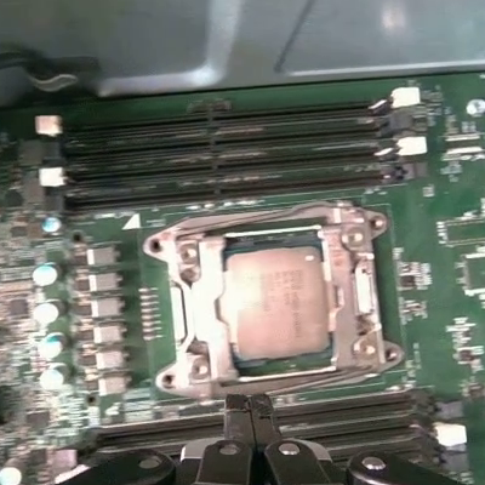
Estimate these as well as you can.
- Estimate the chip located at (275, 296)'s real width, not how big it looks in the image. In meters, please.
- About 0.043 m.
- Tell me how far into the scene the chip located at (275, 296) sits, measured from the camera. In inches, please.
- Somewhere near 7.6 in.
